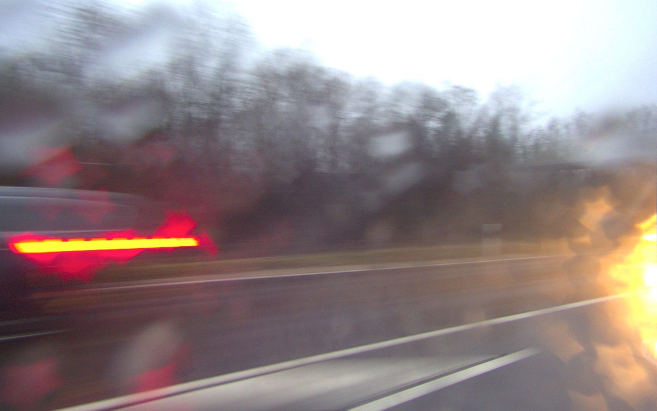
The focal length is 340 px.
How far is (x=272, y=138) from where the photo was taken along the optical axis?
15.7 metres

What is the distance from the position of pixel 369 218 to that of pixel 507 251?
7131mm

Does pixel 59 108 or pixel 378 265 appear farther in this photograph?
pixel 59 108

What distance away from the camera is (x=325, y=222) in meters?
16.0

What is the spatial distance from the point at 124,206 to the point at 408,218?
1702cm

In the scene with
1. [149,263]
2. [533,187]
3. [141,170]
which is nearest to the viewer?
[149,263]

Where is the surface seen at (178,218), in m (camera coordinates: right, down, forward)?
(-1.81, 0.12, 4.00)

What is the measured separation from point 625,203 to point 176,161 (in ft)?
90.9

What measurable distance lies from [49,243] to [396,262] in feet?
24.9

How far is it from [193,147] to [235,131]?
279cm

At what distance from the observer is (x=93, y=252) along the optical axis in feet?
11.6

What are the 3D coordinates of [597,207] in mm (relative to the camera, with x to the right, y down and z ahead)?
(22634, -87, 28571)

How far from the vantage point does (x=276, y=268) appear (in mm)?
8317

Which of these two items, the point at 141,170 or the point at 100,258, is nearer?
the point at 100,258

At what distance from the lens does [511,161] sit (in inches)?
871

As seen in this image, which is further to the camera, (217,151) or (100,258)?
(217,151)

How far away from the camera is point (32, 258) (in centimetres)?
328

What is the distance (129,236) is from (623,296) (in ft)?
26.3

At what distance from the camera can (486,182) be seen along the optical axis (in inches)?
769

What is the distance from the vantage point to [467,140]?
2222 centimetres

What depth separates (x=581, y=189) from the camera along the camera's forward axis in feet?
94.0

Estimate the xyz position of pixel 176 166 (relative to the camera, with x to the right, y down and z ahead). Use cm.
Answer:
(-700, -180, 1530)

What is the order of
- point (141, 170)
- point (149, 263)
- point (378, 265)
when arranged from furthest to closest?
1. point (141, 170)
2. point (378, 265)
3. point (149, 263)
